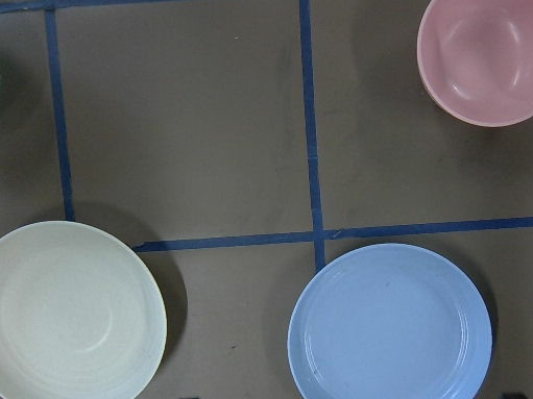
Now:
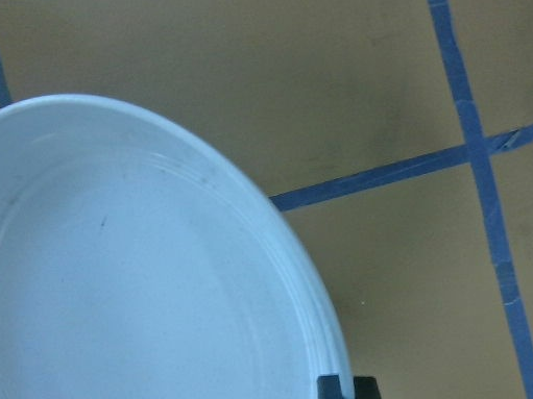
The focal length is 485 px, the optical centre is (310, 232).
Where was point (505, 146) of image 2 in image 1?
[332, 236]
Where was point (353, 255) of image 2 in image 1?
[245, 277]
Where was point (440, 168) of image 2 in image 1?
[298, 241]
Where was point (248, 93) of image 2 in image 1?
[205, 180]
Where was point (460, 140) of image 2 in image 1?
[311, 228]
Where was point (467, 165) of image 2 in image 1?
[312, 242]
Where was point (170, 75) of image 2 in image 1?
[164, 161]
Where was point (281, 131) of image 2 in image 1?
[219, 204]
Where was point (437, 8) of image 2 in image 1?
[311, 160]
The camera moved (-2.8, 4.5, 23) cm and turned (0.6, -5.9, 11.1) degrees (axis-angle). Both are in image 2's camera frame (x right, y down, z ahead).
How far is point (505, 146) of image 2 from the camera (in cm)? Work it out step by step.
In image 1: (332, 236)
Lens distortion: small
Corrected for the turn = (332, 236) rotated by (-0.6, 5.9, -11.1) degrees = (383, 232)
Shift in x = 383 - 505 = -122 px
Pixels from centre = 383 - 310 = 73 px
Depth = (focal length * move right - pixels from centre * move ahead) / shift = (485 * (-2.8) - 73 * 23) / (-122) = (-1358 - 1679) / (-122) = -3037 / (-122) = 24.9 cm
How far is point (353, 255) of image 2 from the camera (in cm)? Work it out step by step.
In image 1: (245, 277)
Lens distortion: small
Corrected for the turn = (245, 277) rotated by (-0.6, 5.9, -11.1) degrees = (305, 289)
Shift in x = 305 - 353 = -48 px
Pixels from centre = 305 - 310 = -5 px
Depth = (focal length * move right - pixels from centre * move ahead) / shift = (485 * (-2.8) - (-5) * 23) / (-48) = (-1358 - (-115)) / (-48) = -1243 / (-48) = 25.9 cm
